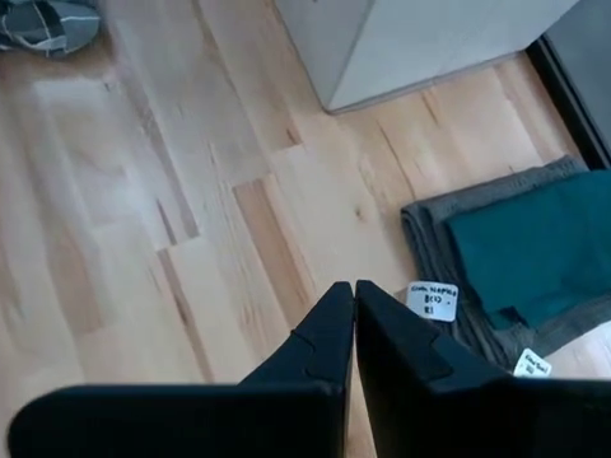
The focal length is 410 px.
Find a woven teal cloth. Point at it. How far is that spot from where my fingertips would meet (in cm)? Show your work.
Where the fingertips would meet: pixel (356, 299), depth: about 10.9 cm
Woven teal cloth: pixel (564, 242), depth: about 41.6 cm
Forward = object depth - fingertip depth = 41.6 - 10.9 = 30.7 cm
Right of the fingertips: about 24.2 cm
Down from the fingertips: about -0.6 cm
Straight-line distance = sqrt(forward^2 + right^2 + down^2) = sqrt(30.7^2 + 24.2^2 + (-0.6)^2) = 39.1 cm
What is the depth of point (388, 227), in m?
0.433
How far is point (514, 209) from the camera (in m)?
0.414
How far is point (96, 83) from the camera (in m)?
0.408
